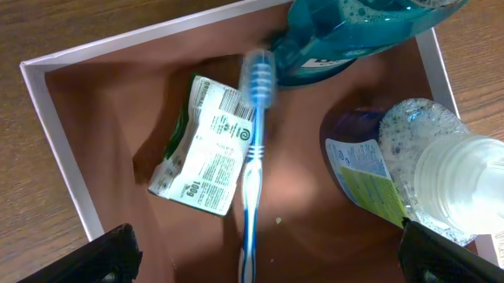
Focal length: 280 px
Prompt: Let me know the depth of the green-white packet located at 205,146.
Response: 188mm

Prompt: Let me know the depth of the blue-white toothbrush located at 252,172.
Response: 199mm

Prompt: Let me know the depth of the teal mouthwash bottle located at 366,24.
Response: 101mm

Prompt: Jaw opening for the green-white packet located at 205,146?
Response: 55mm

Prompt: Actual length of the green-white packet located at 205,146, please.
Response: 85mm

